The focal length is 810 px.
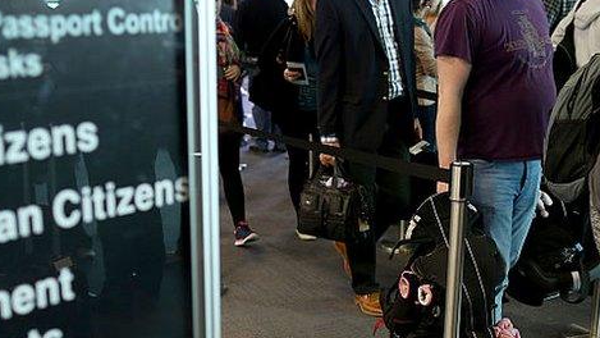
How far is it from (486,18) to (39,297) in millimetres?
2132

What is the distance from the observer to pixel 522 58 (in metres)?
2.86

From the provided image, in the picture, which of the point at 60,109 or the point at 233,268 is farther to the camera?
the point at 233,268

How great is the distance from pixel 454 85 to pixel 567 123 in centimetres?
39

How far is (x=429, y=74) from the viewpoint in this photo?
14.4ft

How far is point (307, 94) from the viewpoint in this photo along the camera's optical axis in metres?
4.81

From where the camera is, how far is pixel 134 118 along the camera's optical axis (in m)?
1.07

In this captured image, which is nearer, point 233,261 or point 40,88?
point 40,88

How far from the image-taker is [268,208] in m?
6.21

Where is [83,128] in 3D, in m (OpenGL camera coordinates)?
(-0.27, 0.05, -1.02)

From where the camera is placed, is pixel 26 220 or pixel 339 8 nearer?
pixel 26 220

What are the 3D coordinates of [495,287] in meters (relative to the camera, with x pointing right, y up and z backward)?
(0.64, -0.39, -2.69)

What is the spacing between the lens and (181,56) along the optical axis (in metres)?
1.12

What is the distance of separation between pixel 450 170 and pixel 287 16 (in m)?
3.41

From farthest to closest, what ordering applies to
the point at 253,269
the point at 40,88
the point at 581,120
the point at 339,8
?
the point at 253,269, the point at 339,8, the point at 581,120, the point at 40,88

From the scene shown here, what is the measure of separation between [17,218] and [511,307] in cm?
355

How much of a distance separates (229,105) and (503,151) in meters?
2.79

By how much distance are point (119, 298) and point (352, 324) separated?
2856mm

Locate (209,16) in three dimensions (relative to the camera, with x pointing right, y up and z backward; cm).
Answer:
(-12, 21, -113)

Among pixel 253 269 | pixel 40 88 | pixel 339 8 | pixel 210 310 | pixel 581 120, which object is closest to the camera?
pixel 40 88

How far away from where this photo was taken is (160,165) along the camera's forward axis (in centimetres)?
111

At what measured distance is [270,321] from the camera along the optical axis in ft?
12.7

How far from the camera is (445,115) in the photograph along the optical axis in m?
2.86
